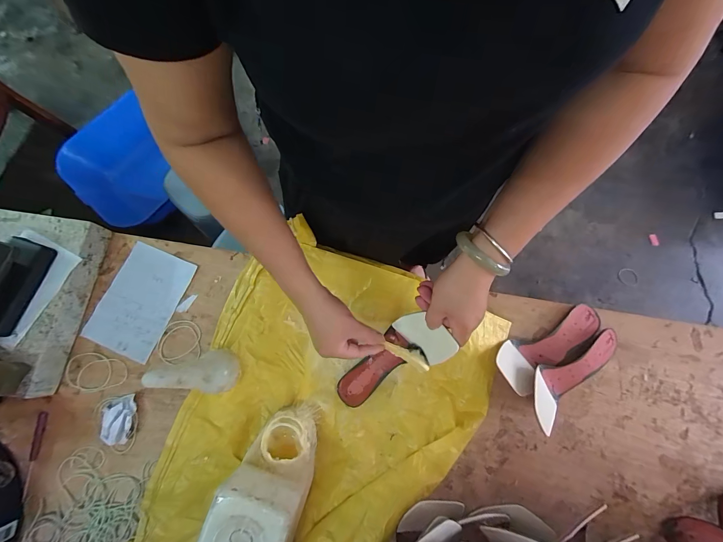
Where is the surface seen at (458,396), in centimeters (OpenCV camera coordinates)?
(15.8, 20.4, 51.1)

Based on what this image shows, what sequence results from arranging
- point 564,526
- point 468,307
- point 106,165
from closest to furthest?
point 468,307, point 564,526, point 106,165

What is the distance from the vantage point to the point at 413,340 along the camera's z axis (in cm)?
47.5

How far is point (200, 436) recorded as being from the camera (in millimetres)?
501

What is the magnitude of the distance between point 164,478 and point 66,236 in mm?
445

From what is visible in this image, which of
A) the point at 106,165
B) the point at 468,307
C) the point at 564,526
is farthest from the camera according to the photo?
the point at 106,165

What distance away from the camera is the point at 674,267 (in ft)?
4.317

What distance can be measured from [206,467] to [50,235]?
1.591 feet

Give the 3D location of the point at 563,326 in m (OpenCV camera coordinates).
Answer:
(0.352, 0.097, 0.549)

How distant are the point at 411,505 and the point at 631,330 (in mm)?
479

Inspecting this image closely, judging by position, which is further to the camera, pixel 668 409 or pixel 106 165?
pixel 106 165

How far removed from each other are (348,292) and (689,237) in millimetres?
1652

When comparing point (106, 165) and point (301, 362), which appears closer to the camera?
point (301, 362)

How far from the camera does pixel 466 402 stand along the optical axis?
0.510 meters

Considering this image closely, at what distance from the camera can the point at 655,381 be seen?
0.537m

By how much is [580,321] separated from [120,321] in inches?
32.40

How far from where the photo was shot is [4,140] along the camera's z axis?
4.273 feet

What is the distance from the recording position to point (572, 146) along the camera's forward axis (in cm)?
29.3

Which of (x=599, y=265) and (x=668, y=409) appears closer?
(x=668, y=409)

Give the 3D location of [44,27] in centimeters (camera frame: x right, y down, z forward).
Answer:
(-156.4, -120.5, 155.5)

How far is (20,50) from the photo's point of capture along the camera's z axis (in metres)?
1.535

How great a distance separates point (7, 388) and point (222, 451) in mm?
340

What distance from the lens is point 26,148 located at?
4.580 feet
